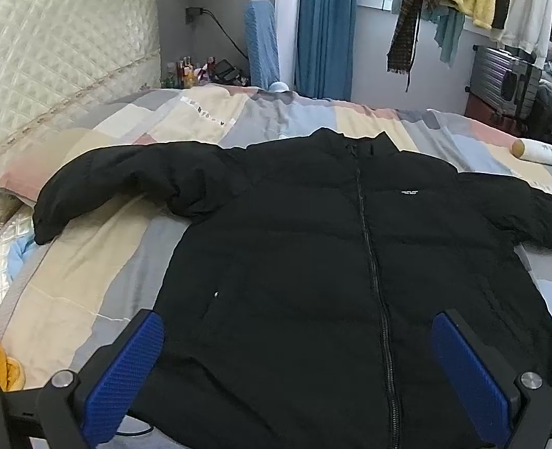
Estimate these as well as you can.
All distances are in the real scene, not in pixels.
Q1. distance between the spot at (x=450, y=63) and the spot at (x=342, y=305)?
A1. about 181 centimeters

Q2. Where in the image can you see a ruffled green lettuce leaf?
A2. ruffled green lettuce leaf not found

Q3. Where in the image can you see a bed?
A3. (x=103, y=241)

